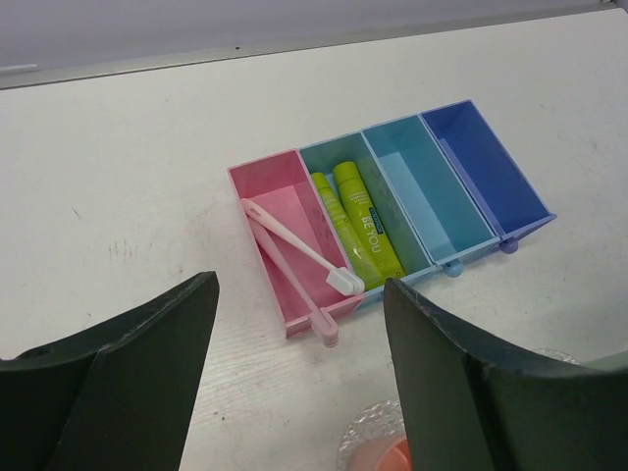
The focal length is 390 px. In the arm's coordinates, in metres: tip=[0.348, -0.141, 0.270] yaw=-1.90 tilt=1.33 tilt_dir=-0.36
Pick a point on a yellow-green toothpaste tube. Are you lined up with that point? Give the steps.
Yellow-green toothpaste tube: at (365, 220)
Spot straight below the gripper: (277, 366)
Gap right in the picture ≈ 0.086 m
Gap up in the picture ≈ 0.150 m
Picture right, in the arm's axes = (cos(yaw), sin(yaw)) = (cos(-1.90), sin(-1.90)) = (-0.323, -0.946)
Picture up, in the arm's axes = (-sin(yaw), cos(yaw)) = (0.946, -0.323)
Move = gap right * picture right + gap up * picture up = 0.086 * (-0.323, -0.946) + 0.150 * (0.946, -0.323) = (0.114, -0.130) m
Goal = tip + move = (0.348, -0.141) + (0.114, -0.130) = (0.462, -0.271) m
Distance to move = sqrt(0.114^2 + (-0.130)^2) = 0.173 m
Lined up (within 0.02 m)? 0.173 >= 0.02, so no
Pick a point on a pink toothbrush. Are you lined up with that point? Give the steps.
Pink toothbrush: at (324, 324)
Spot straight below the gripper: (277, 366)
Gap right in the picture ≈ 0.034 m
Gap up in the picture ≈ 0.022 m
Picture right, in the arm's axes = (cos(yaw), sin(yaw)) = (cos(-1.90), sin(-1.90)) = (-0.323, -0.946)
Picture up, in the arm's axes = (-sin(yaw), cos(yaw)) = (0.946, -0.323)
Move = gap right * picture right + gap up * picture up = 0.034 * (-0.323, -0.946) + 0.022 * (0.946, -0.323) = (0.010, -0.039) m
Goal = tip + move = (0.348, -0.141) + (0.010, -0.039) = (0.358, -0.180) m
Distance to move = sqrt(0.010^2 + (-0.039)^2) = 0.040 m
Lined up (within 0.02 m)? 0.040 >= 0.02, so no
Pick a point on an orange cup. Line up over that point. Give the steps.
Orange cup: at (387, 453)
Spot straight below the gripper: (277, 366)
Gap right in the picture ≈ 0.068 m
Gap up in the picture ≈ -0.067 m
Picture right, in the arm's axes = (cos(yaw), sin(yaw)) = (cos(-1.90), sin(-1.90)) = (-0.323, -0.946)
Picture up, in the arm's axes = (-sin(yaw), cos(yaw)) = (0.946, -0.323)
Move = gap right * picture right + gap up * picture up = 0.068 * (-0.323, -0.946) + (-0.067) * (0.946, -0.323) = (-0.085, -0.043) m
Goal = tip + move = (0.348, -0.141) + (-0.085, -0.043) = (0.263, -0.184) m
Distance to move = sqrt((-0.085)^2 + (-0.043)^2) = 0.095 m
Lined up before the move (within 0.02 m)? 0.095 >= 0.02, so no
